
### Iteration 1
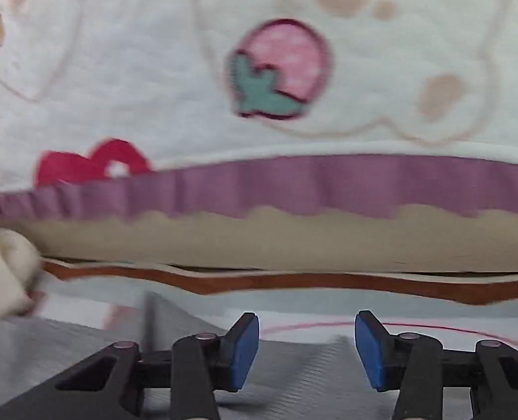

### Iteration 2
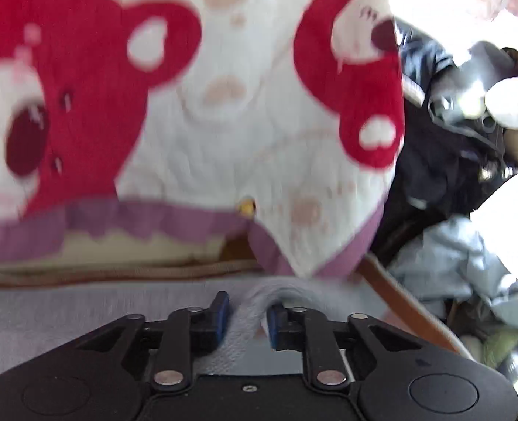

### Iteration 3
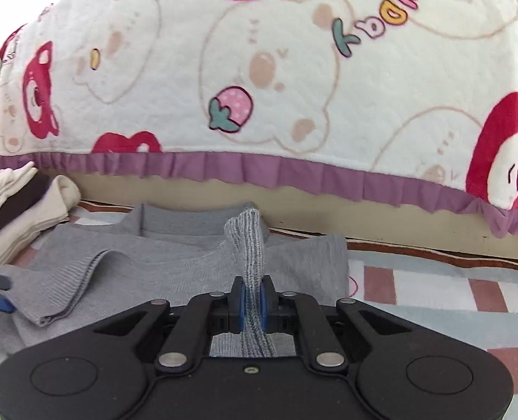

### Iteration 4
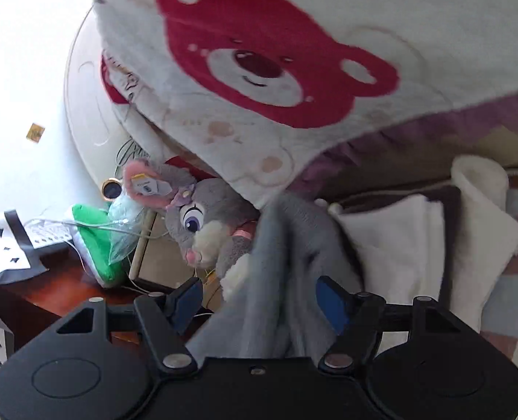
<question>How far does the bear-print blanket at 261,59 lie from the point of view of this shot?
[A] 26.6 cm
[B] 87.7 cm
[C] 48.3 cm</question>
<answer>A</answer>
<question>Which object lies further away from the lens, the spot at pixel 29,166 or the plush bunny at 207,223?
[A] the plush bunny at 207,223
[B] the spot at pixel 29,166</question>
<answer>B</answer>
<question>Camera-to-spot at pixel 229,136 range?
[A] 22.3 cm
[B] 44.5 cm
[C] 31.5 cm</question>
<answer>B</answer>
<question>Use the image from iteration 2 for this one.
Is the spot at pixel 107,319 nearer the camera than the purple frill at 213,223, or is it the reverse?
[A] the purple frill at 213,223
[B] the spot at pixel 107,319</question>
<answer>B</answer>
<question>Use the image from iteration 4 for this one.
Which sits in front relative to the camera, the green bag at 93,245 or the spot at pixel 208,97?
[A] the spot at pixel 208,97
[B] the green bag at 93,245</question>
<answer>A</answer>
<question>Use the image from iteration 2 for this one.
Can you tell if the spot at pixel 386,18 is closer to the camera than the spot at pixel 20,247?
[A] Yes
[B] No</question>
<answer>B</answer>
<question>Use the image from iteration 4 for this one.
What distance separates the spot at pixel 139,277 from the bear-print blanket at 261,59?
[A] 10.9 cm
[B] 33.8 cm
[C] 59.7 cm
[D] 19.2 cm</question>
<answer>C</answer>
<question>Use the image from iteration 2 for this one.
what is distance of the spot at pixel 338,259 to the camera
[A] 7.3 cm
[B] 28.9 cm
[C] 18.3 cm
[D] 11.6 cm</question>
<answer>B</answer>
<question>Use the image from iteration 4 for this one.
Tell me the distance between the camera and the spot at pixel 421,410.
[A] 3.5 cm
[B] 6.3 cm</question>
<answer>A</answer>
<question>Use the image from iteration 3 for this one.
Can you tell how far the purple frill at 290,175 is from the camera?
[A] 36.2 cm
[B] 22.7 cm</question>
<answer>A</answer>
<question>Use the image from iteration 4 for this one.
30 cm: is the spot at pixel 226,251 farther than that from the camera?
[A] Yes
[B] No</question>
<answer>A</answer>
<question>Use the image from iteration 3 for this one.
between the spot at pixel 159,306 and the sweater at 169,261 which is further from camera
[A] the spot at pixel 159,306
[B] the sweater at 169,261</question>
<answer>B</answer>
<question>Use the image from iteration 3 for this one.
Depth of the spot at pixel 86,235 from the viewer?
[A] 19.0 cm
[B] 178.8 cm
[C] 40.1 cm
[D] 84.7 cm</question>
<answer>C</answer>
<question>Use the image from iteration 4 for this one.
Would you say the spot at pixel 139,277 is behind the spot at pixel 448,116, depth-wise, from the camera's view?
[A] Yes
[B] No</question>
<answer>A</answer>
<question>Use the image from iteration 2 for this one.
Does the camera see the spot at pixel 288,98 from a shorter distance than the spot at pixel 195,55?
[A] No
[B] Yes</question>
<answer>A</answer>
